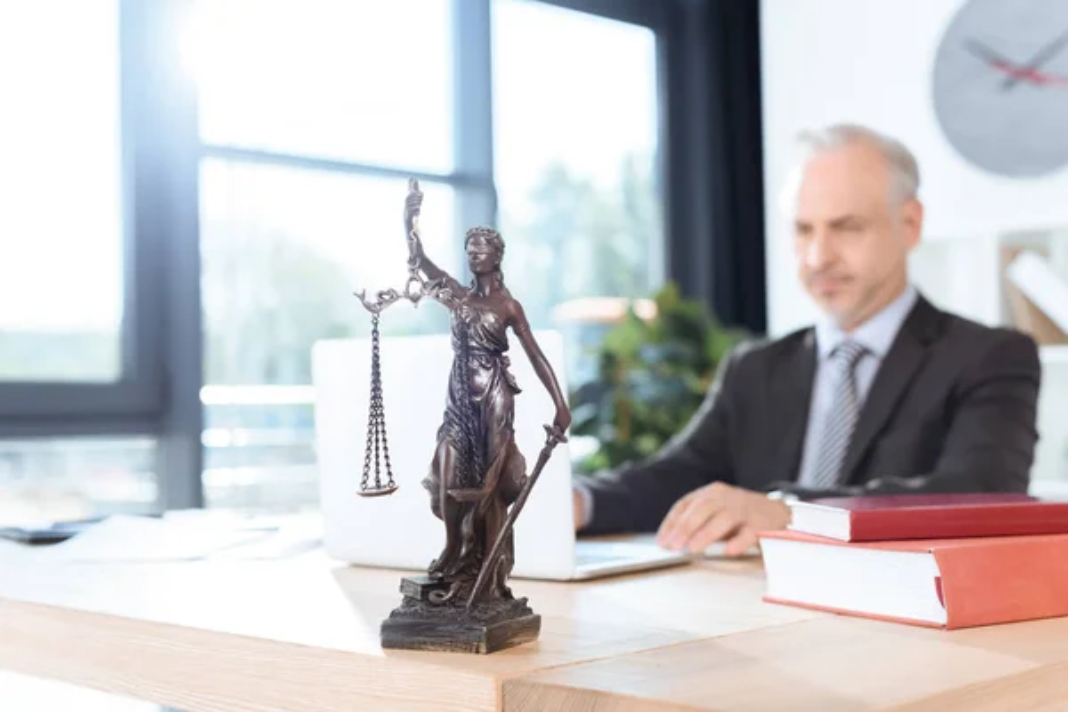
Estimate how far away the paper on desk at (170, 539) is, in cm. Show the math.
Opposite edges: (65, 541), (278, 530)
True span ≈ 28.0 cm
Span in pixels = √((278 - 65)² + (541 - 530)²) = 213 px
Focal length ≈ 1390 px
Distance = focal length × true span / span in pixels = 1390 × 28.0 / 213 = 182.7 cm
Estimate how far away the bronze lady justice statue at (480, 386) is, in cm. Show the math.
Opposite edges: (412, 179), (418, 650)
True span ≈ 36.8 cm
Span in pixels = √((418 - 412)² + (650 - 179)²) = 471 px
Distance = focal length × true span / span in pixels = 1390 × 36.8 / 471 = 108.6 cm
